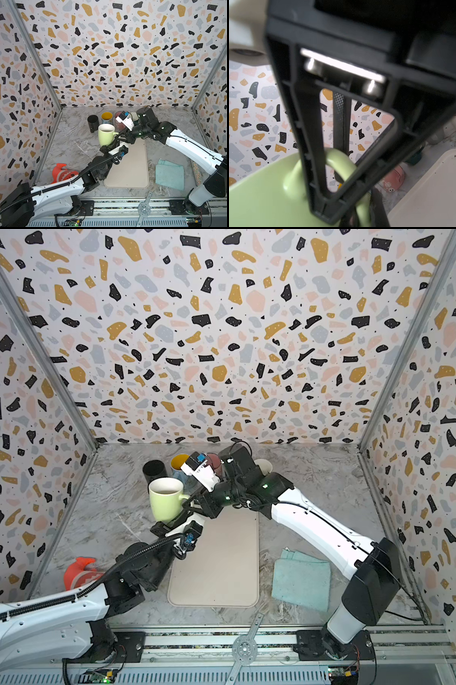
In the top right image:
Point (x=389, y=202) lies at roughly 36.8 cm from the camera.
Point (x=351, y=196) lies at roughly 6.4 cm from the camera.
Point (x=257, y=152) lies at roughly 59.4 cm from the camera.
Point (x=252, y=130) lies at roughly 58.6 cm from the camera.
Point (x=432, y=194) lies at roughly 28.7 cm from the camera.
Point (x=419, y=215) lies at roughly 27.8 cm from the camera.
